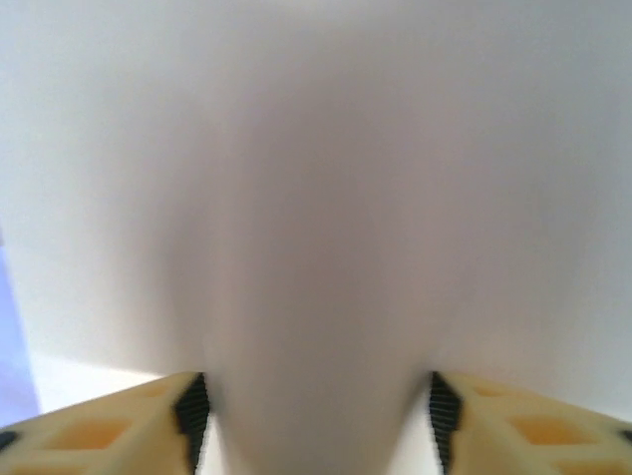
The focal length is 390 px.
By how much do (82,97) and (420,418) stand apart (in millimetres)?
107

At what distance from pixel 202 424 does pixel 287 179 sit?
0.061 m

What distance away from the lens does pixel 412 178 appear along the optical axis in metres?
0.080

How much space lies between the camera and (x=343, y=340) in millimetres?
93

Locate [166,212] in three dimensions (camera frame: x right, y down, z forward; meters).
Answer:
(-0.033, -0.006, 0.086)

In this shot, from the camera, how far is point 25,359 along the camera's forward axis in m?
0.102

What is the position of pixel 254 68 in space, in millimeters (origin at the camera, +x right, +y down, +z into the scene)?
(-12, -33, 76)

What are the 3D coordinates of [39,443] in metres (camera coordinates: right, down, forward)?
(-0.044, 0.032, 0.061)

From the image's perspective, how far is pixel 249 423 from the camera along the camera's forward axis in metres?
0.103

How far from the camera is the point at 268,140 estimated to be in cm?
8.0

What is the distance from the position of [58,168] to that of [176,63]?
0.035 m

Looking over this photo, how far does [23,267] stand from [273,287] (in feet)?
0.199

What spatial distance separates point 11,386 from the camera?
105mm

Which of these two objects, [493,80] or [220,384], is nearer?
[493,80]

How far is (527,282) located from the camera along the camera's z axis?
0.086 meters

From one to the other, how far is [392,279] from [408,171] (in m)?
0.024

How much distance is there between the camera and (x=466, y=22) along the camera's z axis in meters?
0.071

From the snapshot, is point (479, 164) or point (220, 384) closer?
point (479, 164)

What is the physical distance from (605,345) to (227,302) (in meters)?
0.088

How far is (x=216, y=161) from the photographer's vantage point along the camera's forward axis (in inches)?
3.22
